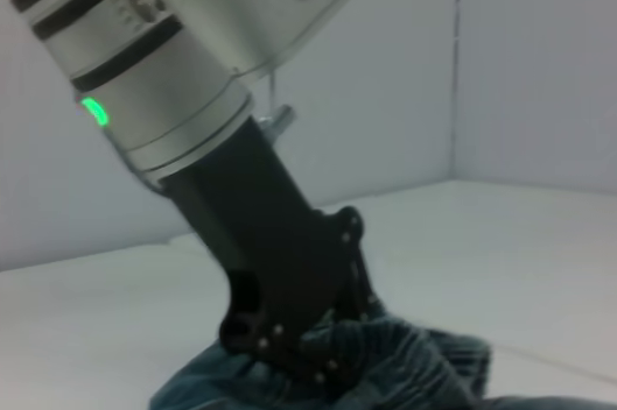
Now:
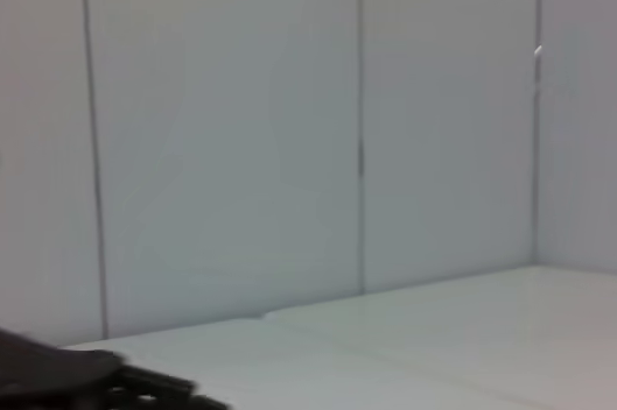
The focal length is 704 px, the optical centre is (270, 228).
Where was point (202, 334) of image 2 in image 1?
[101, 264]
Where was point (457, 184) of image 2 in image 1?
[374, 98]
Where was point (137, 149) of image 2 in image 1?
[14, 60]
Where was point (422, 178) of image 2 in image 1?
[337, 92]
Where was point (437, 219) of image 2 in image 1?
[353, 135]
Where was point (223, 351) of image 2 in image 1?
[120, 281]
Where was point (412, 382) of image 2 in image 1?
hidden
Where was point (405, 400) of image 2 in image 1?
hidden
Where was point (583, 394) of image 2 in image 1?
[487, 314]
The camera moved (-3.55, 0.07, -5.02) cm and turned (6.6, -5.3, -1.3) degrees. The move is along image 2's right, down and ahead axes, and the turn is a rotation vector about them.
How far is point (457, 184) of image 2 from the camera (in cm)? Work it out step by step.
In image 1: (374, 98)
Lens distortion: small
With the camera's turn undone = (374, 98) rotated by (-6.6, 5.3, 1.3) degrees = (442, 182)
Shift in x = 442 - 457 = -15 px
Pixels from centre = 442 - 270 = 172 px
Depth = (focal length × move right - pixels from centre × move ahead) / shift = (704 × (-3.55) - 172 × (-5.02)) / (-15) = (-2499.2 - (-863.44)) / (-15) = -1635.76 / (-15) = 109.1 cm
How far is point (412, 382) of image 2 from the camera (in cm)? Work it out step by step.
In image 1: hidden, so can't triangulate
Estimated depth ≈ 63.9 cm
